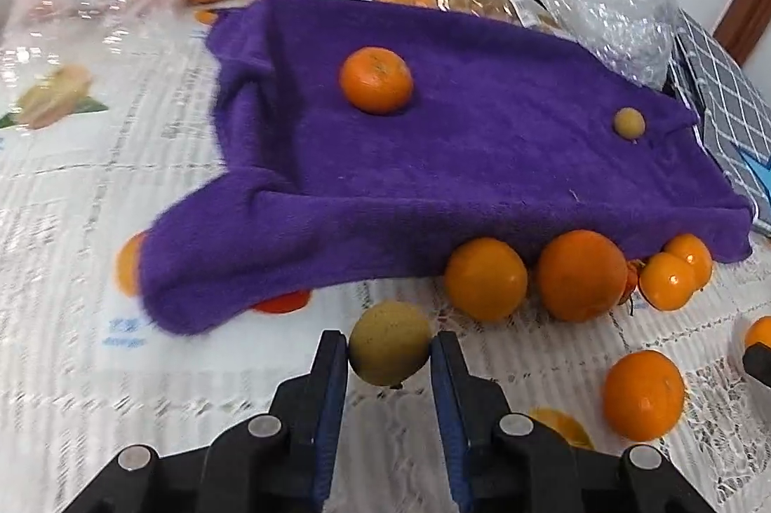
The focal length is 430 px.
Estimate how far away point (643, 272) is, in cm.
20.6
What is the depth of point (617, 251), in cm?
17.1
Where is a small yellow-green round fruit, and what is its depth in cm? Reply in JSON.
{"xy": [388, 347], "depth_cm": 11.9}
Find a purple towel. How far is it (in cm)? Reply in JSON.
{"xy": [505, 145], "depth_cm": 25.5}
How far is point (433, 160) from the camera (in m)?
0.231
